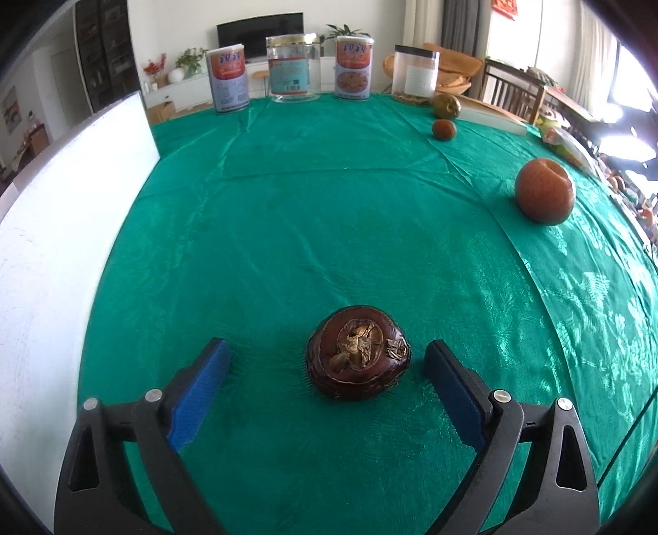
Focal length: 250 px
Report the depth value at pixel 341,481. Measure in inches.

3.1 inches.

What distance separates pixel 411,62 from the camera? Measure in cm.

31.0 centimetres.

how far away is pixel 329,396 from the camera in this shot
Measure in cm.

9.7 centimetres.

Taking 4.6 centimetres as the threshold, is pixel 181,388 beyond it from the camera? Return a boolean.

True

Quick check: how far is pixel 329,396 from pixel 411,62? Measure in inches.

19.3 inches.

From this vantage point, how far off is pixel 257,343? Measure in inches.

4.6 inches.

